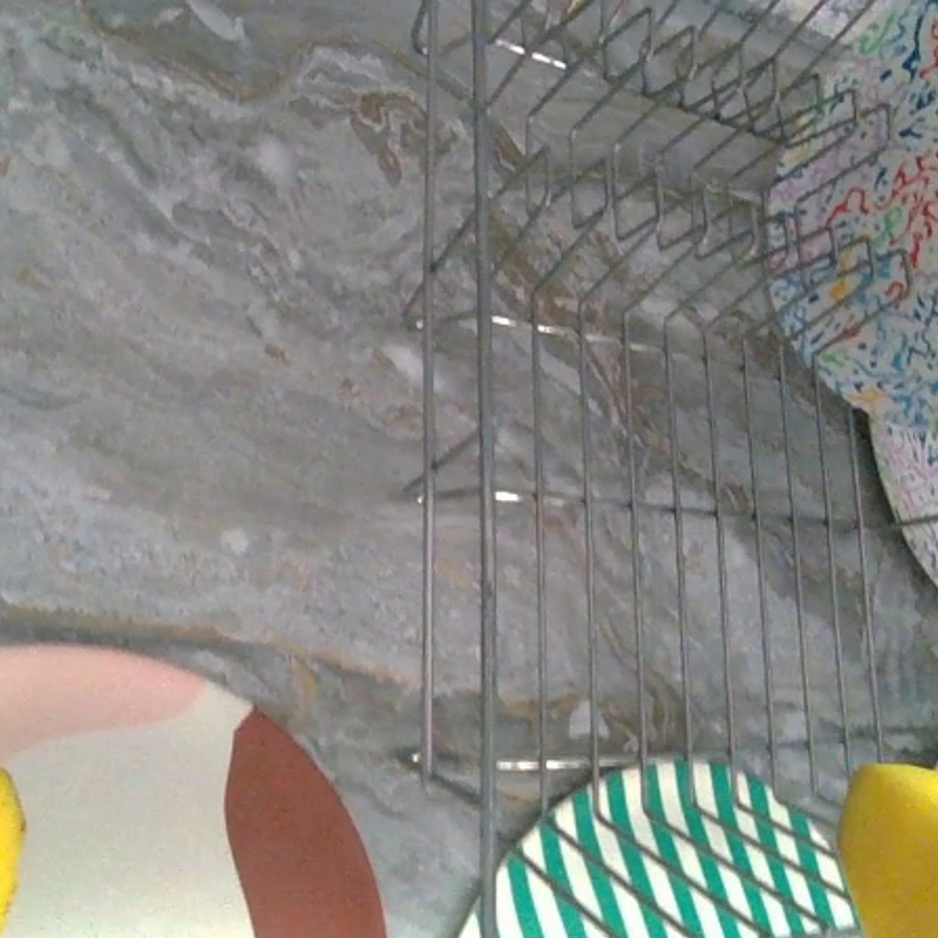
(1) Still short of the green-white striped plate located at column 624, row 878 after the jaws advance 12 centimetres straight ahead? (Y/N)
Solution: Y
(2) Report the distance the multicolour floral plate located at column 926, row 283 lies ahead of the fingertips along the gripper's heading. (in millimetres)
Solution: 356 millimetres or so.
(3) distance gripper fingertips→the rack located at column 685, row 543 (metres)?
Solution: 0.353 metres, roughly.
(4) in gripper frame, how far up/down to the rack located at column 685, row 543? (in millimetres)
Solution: Move the gripper 127 millimetres down.
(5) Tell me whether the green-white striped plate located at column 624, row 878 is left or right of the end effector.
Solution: Right for the green-white striped plate located at column 624, row 878.
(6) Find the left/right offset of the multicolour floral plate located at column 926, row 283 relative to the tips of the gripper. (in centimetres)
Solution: 25.3 centimetres to the right.
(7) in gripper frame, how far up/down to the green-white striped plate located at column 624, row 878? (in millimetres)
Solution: It's 238 millimetres down in the gripper's frame.
